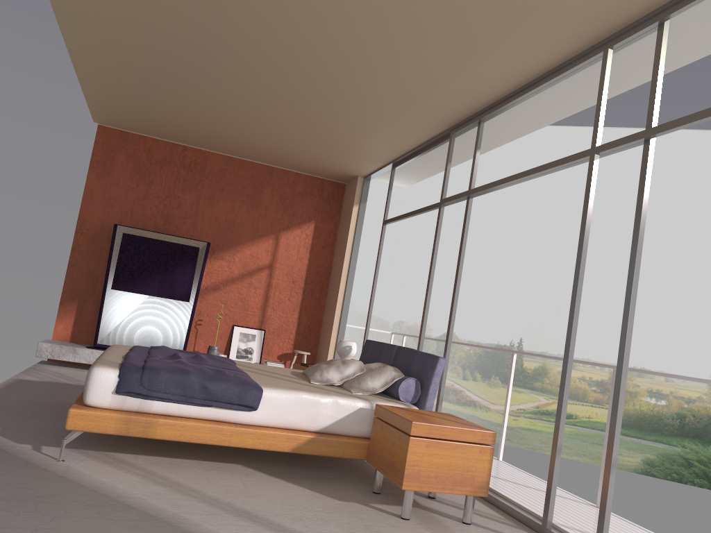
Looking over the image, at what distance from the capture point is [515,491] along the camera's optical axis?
4460mm

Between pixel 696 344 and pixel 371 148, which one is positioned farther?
pixel 696 344

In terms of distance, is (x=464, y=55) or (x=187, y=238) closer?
(x=464, y=55)

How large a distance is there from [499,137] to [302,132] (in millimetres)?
2256

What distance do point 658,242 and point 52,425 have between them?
22637 mm

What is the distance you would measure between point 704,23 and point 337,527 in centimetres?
358

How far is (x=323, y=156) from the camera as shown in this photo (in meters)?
7.93

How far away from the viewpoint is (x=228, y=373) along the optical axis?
13.5 ft

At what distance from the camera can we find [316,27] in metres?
4.51

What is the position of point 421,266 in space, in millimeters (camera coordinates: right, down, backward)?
(2774, -15, -25757)

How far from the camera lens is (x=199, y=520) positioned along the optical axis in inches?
117

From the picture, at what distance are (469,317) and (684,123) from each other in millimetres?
21846

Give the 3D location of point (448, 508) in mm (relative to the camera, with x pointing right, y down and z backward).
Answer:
(602, 1561, -3971)

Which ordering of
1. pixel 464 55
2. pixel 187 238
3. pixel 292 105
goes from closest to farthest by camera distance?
pixel 464 55 → pixel 292 105 → pixel 187 238

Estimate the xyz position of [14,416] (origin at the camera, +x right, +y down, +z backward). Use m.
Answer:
(-2.49, 1.10, -4.50)

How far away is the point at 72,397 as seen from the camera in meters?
5.64

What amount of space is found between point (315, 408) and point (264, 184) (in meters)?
5.25

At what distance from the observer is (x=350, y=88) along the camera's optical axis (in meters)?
5.54

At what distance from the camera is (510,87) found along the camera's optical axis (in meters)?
4.96

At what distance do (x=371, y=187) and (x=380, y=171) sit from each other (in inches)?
755

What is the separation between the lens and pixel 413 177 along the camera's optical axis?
27.0 feet

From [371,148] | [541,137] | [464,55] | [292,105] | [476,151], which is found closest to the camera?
[464,55]
